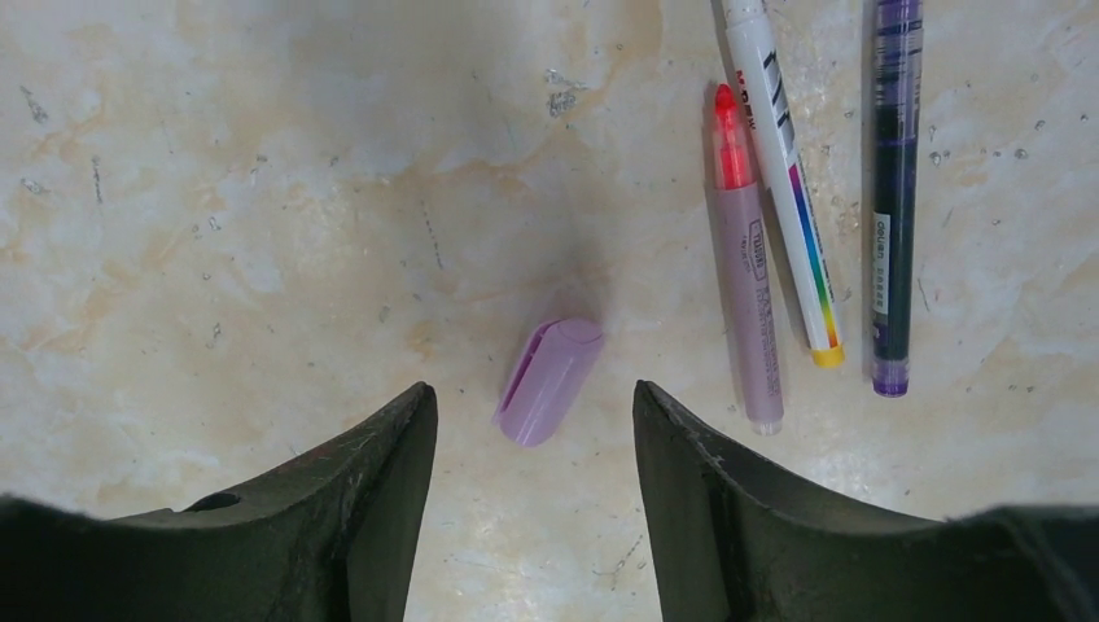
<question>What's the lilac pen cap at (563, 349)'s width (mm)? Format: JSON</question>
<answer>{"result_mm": 22}</answer>
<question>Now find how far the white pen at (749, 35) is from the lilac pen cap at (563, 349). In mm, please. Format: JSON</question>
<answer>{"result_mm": 99}</answer>
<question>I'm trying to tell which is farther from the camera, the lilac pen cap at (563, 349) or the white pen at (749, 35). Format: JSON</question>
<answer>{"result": "lilac pen cap"}</answer>
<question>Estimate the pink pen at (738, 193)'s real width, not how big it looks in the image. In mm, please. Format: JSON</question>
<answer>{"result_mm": 11}</answer>
